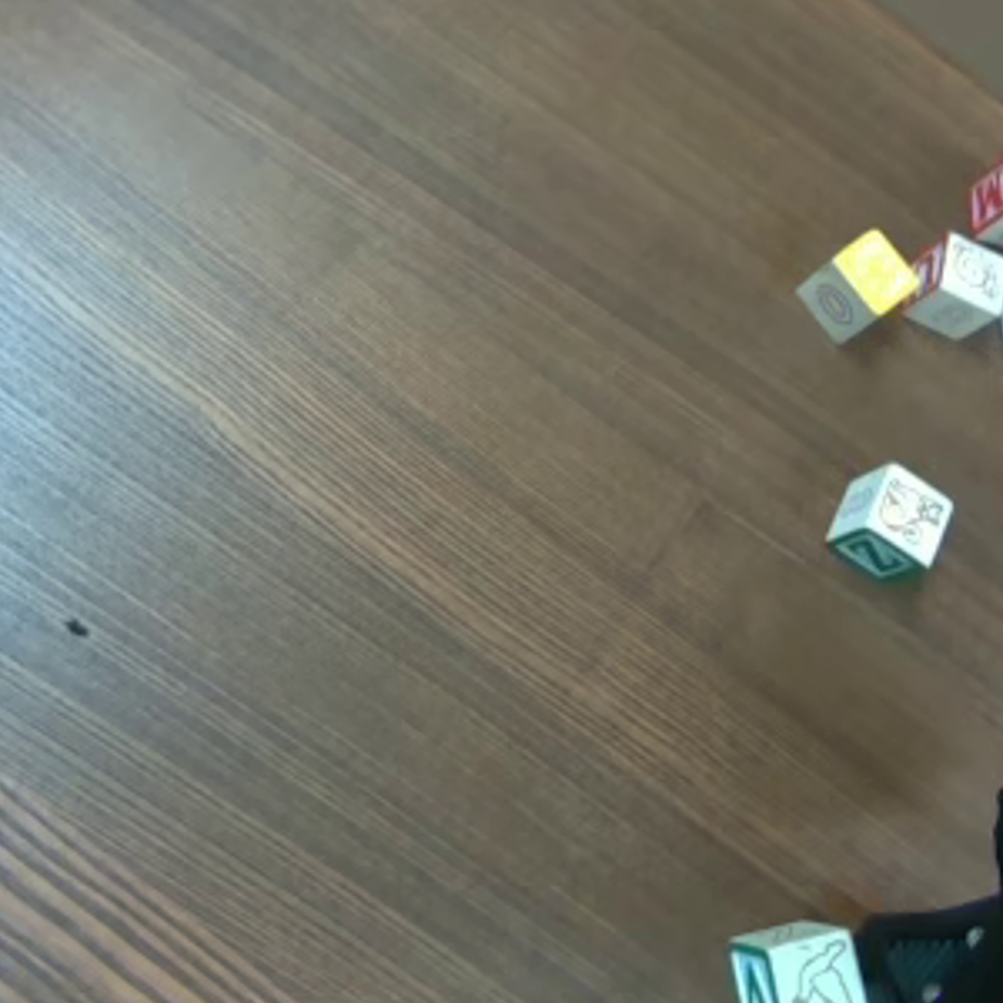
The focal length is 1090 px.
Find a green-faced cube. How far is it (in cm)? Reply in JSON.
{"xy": [897, 513], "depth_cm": 40.5}
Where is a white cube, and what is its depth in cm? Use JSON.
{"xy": [794, 964], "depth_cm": 33.6}
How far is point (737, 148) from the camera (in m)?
0.48
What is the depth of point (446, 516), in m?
0.39
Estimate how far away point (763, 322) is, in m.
0.46
